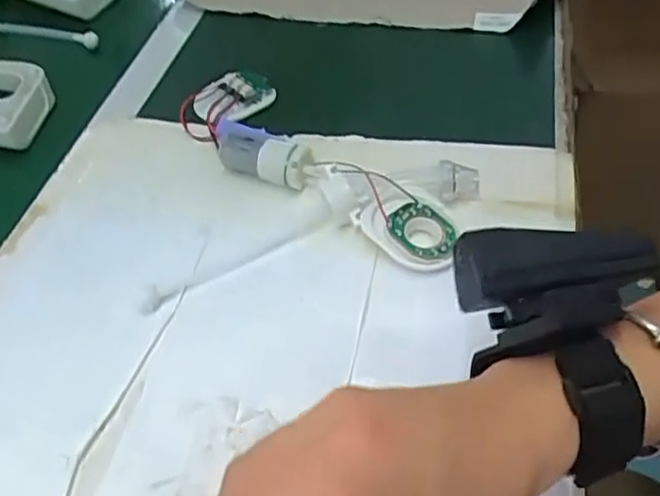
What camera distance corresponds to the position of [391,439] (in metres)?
0.204

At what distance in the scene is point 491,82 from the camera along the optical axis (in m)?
0.524

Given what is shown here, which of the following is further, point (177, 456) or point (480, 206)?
point (480, 206)

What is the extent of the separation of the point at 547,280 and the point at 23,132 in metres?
0.405

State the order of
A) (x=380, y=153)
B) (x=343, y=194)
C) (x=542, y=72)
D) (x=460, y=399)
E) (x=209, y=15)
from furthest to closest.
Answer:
(x=209, y=15), (x=542, y=72), (x=380, y=153), (x=343, y=194), (x=460, y=399)

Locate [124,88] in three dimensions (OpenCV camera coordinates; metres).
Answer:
(-0.173, -0.134, 0.558)

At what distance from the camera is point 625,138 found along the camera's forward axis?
3.432ft

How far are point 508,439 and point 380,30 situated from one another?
15.65 inches

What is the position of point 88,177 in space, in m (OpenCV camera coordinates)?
(-0.162, -0.047, 0.443)

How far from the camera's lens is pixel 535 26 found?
521 millimetres

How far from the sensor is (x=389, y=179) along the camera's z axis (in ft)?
1.289

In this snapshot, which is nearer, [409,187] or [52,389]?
[52,389]

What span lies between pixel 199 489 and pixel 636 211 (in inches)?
42.50

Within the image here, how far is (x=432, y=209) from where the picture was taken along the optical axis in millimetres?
389

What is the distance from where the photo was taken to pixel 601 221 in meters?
1.180

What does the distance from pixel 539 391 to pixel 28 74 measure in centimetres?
47.0

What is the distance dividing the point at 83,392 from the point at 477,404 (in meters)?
0.200

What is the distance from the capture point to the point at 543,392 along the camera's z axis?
0.235 meters

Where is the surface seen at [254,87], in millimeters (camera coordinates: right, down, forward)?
(-55, -118, 489)

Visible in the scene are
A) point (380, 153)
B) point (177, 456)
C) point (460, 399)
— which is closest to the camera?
point (460, 399)

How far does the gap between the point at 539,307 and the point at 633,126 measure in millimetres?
912

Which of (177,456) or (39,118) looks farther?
(39,118)

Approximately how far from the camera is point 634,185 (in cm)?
112.7
